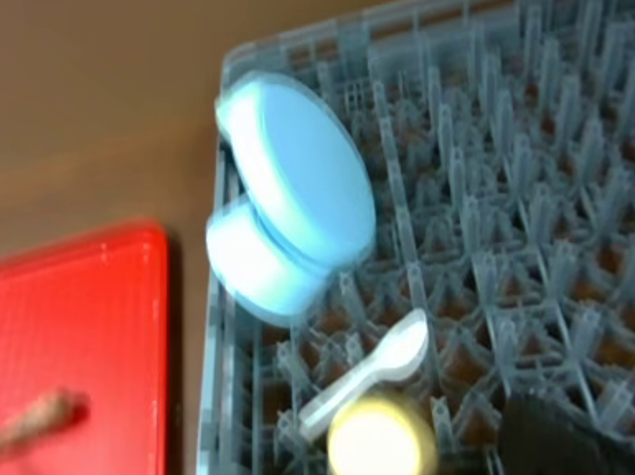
Measured along the approach axis, the fingertips are short of the spoon at <398, 357> by twenty-three centimetres.
Measured sideways from the fingers, the position of the spoon at <398, 357> is eleven centimetres to the right.
